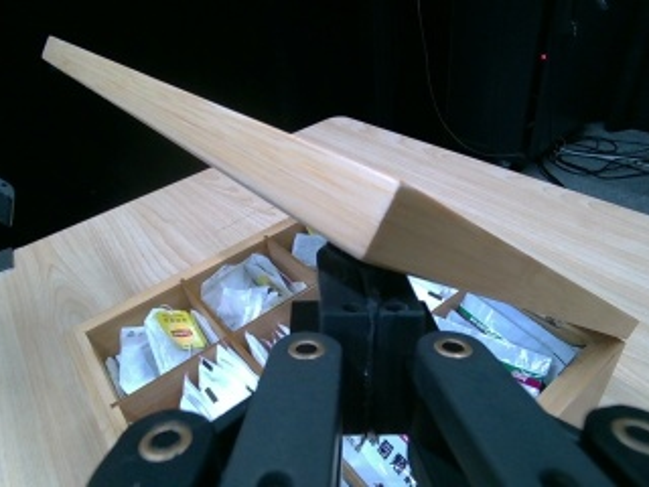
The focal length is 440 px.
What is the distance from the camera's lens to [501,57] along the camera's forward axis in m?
1.602

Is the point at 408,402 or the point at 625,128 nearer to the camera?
the point at 408,402

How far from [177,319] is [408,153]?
15.72 inches

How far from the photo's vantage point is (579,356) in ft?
0.728

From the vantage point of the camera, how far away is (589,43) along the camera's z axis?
1.735 meters

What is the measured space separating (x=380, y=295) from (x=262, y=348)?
7.40 inches

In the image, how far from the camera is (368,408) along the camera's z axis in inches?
3.15

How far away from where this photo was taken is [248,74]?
1.273m

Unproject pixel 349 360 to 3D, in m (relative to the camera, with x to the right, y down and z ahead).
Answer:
(0.004, 0.021, 0.079)

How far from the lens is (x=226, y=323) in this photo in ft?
0.943

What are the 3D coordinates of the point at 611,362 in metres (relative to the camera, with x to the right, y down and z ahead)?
(0.146, 0.060, 0.226)

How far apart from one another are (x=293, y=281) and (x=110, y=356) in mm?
129

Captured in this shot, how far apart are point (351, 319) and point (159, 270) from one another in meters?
0.396

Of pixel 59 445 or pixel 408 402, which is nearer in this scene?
pixel 408 402

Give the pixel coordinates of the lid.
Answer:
[293, 171]

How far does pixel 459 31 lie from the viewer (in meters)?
1.654

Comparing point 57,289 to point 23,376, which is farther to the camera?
point 57,289

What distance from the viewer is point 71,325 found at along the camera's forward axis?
1.266 feet
